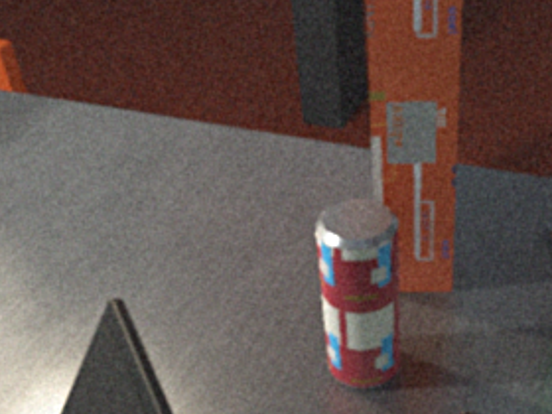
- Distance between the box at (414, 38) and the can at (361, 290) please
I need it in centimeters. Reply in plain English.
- Straight-line distance, the box at (414, 38) to the can at (361, 290): 16.7 centimetres.
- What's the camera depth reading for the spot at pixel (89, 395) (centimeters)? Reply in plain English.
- The spot at pixel (89, 395) is at a depth of 45.2 centimetres.
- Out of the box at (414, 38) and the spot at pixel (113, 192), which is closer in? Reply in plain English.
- In the depth comparison of the box at (414, 38) and the spot at pixel (113, 192), the closer one is the box at (414, 38).
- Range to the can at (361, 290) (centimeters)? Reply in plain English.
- The range from the camera to the can at (361, 290) is 55.3 centimetres.
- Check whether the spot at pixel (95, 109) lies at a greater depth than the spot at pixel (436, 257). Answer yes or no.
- yes
